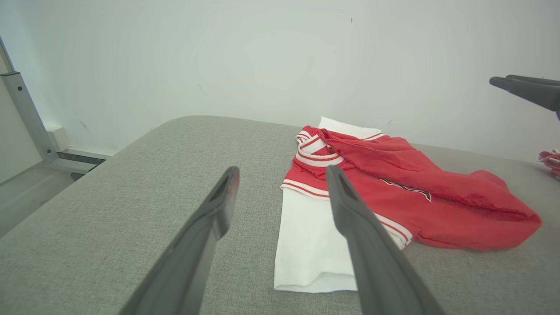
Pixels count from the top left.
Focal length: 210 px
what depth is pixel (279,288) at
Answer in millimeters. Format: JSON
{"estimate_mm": 189}

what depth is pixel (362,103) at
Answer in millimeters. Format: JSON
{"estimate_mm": 623}

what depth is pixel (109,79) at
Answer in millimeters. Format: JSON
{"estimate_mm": 652}

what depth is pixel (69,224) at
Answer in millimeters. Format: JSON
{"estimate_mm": 223}

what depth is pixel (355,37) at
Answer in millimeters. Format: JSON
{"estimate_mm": 543}

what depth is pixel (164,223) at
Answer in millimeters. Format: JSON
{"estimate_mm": 231}

